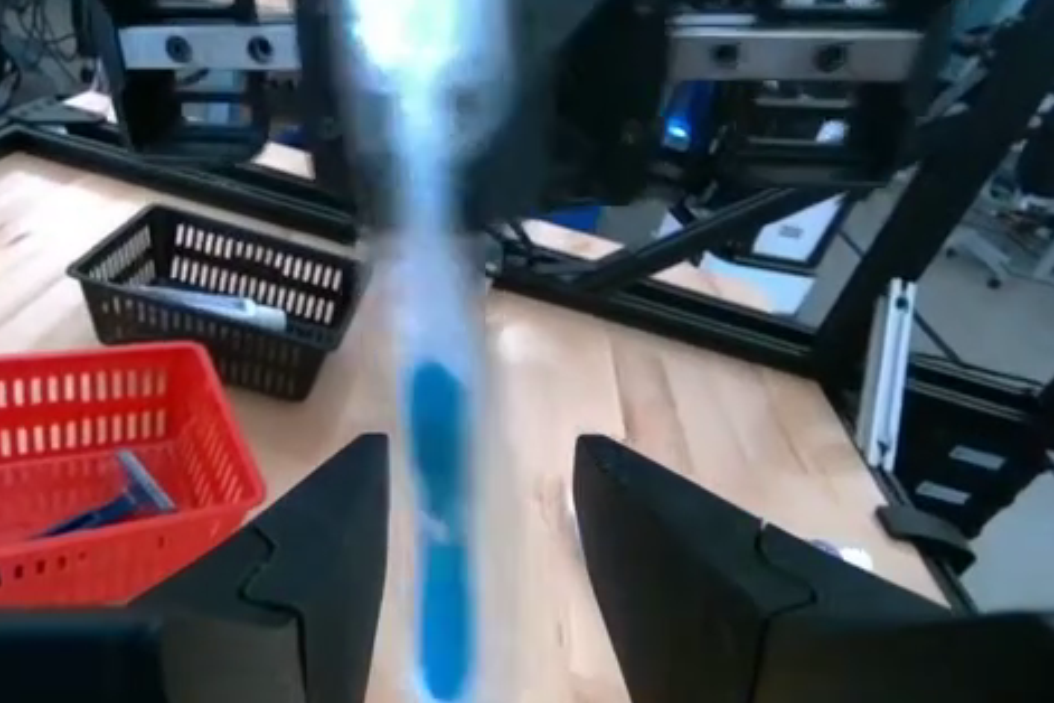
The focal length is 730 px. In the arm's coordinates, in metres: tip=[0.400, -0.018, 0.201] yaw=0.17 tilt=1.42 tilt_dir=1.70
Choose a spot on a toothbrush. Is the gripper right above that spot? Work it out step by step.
Toothbrush: at (426, 386)
Going straight down, the gripper lands at: (473, 508)
Gap right in the picture ~ -0.012 m
Gap up in the picture ~ 0.001 m
Picture right, in the arm's axes = (cos(yaw), sin(yaw)) = (cos(0.17), sin(0.17)) = (0.986, 0.169)
Picture up, in the arm's axes = (-sin(yaw), cos(yaw)) = (-0.169, 0.986)
Move = gap right * picture right + gap up * picture up = -0.012 * (0.986, 0.169) + 0.001 * (-0.169, 0.986) = (-0.012, -0.001) m
Goal = tip + move = (0.400, -0.018) + (-0.012, -0.001) = (0.388, -0.019) m
Distance to move = sqrt((-0.012)**2 + (-0.001)**2) = 0.012 m
Lined up (within 0.02 m)? 0.012 < 0.02, so yes
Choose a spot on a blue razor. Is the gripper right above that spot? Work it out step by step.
Blue razor: at (135, 486)
Going straight down, the gripper lands at: (473, 508)
Gap right in the picture ~ -0.098 m
Gap up in the picture ~ 0.171 m
Picture right, in the arm's axes = (cos(yaw), sin(yaw)) = (cos(0.17), sin(0.17)) = (0.986, 0.169)
Picture up, in the arm's axes = (-sin(yaw), cos(yaw)) = (-0.169, 0.986)
Move = gap right * picture right + gap up * picture up = -0.098 * (0.986, 0.169) + 0.171 * (-0.169, 0.986) = (-0.126, 0.152) m
Goal = tip + move = (0.400, -0.018) + (-0.126, 0.152) = (0.274, 0.134) m
Distance to move = sqrt((-0.126)**2 + 0.152**2) = 0.197 m
Lined up (within 0.02 m)? 0.197 >= 0.02, so no
